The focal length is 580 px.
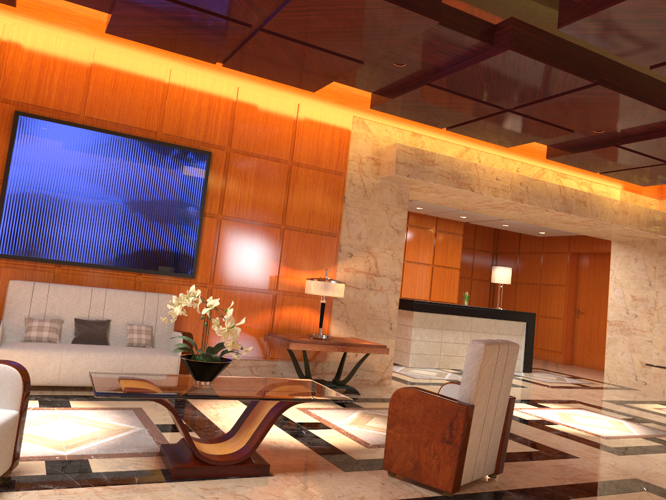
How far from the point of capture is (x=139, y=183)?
6.21 m

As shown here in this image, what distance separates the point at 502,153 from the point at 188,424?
20.7 feet

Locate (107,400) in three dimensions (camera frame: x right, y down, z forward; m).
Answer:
(-1.99, 1.52, 5.08)

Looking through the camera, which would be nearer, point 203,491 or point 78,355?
point 203,491

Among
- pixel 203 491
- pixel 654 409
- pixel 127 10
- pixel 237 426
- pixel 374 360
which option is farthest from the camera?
pixel 654 409

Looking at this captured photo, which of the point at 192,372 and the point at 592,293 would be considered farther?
the point at 592,293

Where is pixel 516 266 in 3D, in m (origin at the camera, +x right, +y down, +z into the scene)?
(4.88, 1.05, 15.32)

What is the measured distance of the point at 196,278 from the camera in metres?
6.51

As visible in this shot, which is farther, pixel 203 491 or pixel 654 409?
pixel 654 409

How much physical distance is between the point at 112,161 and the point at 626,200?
8.64 metres

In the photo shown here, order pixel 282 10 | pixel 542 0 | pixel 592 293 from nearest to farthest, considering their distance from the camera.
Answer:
1. pixel 282 10
2. pixel 542 0
3. pixel 592 293

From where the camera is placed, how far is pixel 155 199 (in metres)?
6.29

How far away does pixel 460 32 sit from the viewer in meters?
4.75

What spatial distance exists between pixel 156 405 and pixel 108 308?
123 cm

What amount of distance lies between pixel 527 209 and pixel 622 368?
4267mm

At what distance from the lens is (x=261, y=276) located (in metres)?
6.89

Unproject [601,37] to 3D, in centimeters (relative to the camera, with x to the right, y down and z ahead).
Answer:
(203, -143, 436)

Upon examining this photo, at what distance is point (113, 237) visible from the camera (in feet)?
19.9

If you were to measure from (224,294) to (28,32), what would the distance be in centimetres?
340

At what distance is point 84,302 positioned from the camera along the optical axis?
18.7 ft

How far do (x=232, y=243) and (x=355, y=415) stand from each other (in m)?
2.44

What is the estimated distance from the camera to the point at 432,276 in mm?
12955

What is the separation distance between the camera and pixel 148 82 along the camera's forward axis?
6.36 metres
